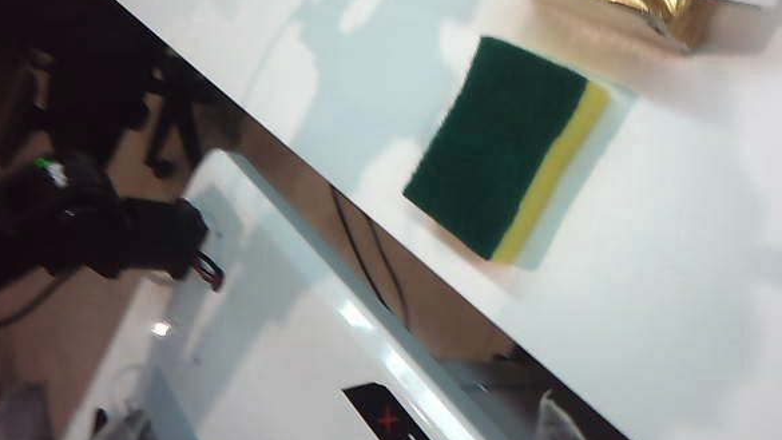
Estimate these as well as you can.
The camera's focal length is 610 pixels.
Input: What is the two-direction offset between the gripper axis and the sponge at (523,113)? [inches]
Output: right 2.5 inches, down 2.0 inches
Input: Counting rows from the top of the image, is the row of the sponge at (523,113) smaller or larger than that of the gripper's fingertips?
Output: smaller
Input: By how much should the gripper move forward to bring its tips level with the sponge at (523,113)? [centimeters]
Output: 21.3 centimeters
